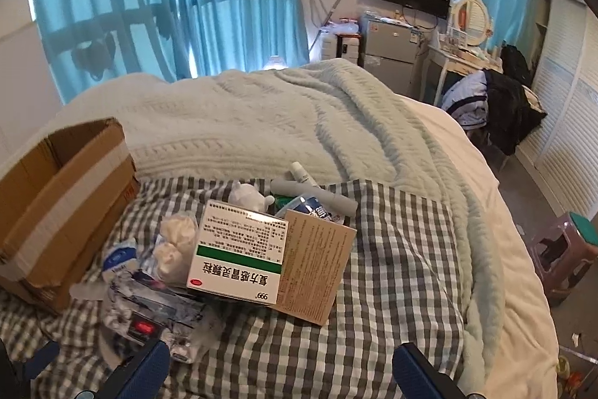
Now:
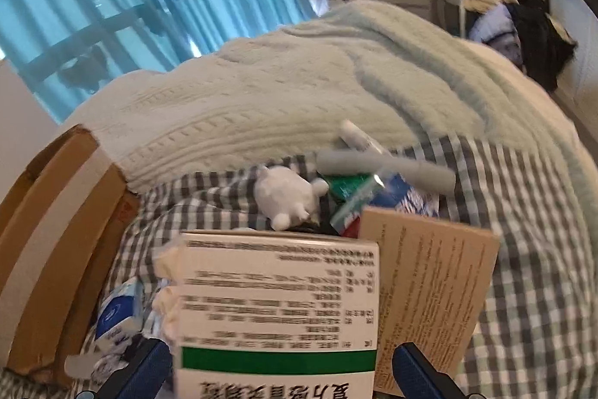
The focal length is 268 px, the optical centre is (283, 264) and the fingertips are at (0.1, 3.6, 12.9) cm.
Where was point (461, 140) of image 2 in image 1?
[367, 183]
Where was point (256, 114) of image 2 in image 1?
[238, 144]
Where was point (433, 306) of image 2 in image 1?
[317, 261]
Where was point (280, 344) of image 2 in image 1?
[240, 251]
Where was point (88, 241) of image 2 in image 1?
[103, 207]
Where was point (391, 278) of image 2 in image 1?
[296, 244]
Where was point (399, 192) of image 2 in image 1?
[311, 206]
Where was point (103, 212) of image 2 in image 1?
[117, 189]
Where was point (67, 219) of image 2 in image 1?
[92, 188]
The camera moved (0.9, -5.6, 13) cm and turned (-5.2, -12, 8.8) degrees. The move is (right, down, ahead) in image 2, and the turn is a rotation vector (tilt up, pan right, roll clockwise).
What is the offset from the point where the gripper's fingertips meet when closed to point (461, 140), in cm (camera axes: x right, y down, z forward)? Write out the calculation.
In image 1: (367, 183)
Lens distortion: too large to triangulate
Depth by eye: about 17.8 cm
Right of the camera: about 15.7 cm
Down from the camera: about -10.9 cm
From the fingertips = (right, down, depth) - fingertips = (15.7, -10.9, 17.8) - (0.1, 3.6, 12.9) = (15.6, -14.5, 4.9) cm
Between the fingers? no
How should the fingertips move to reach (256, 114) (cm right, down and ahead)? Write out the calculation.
In image 1: (238, 144)
Lens distortion: too large to triangulate
Depth by eye: about 27.3 cm
Right of the camera: about -3.1 cm
Down from the camera: about -17.4 cm
From the fingertips = (right, down, depth) - fingertips = (-3.1, -17.4, 27.3) - (0.1, 3.6, 12.9) = (-3.2, -21.0, 14.4) cm
Between the fingers? no
